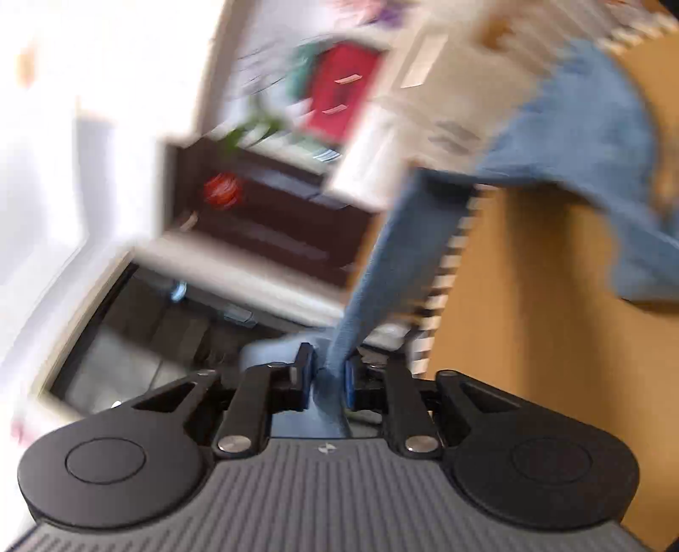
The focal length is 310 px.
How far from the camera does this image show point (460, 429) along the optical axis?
6.4cm

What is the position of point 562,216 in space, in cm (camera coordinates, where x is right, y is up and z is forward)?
(29.4, 7.6, 31.7)

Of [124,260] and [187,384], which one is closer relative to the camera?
[187,384]

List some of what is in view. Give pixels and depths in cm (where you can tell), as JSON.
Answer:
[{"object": "jeans", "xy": [586, 140]}, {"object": "dark cabinet", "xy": [276, 221], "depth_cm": 206.1}, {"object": "table", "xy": [531, 319], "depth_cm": 32.8}]

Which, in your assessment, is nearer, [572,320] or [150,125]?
[572,320]

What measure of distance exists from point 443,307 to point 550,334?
0.867 ft

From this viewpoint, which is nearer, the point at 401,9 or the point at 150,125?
the point at 401,9

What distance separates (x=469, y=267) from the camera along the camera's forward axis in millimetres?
510

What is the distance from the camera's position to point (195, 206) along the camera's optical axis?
2020 mm

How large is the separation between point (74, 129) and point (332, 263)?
1933 millimetres

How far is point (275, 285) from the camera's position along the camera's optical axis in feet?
7.277

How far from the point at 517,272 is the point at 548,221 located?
8.4 centimetres

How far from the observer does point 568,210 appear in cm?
30.8

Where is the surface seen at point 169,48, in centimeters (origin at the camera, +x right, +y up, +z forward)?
(-55.4, 78.9, 78.0)

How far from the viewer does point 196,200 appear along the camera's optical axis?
6.512ft

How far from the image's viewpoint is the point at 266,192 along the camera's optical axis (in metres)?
1.913

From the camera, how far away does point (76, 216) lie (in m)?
1.542
